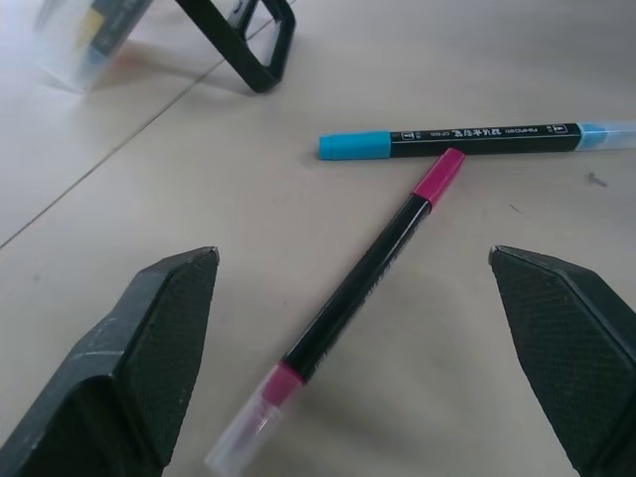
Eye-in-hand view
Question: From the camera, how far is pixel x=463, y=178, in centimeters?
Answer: Around 16.5cm.

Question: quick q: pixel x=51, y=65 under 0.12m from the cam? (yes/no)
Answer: No.

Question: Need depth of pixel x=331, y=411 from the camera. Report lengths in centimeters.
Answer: Around 11.2cm.

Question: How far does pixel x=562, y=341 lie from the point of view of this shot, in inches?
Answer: Around 2.8in.

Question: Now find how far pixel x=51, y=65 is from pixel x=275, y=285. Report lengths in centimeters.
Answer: Around 19.1cm.

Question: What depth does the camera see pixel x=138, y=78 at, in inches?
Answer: Around 9.2in.

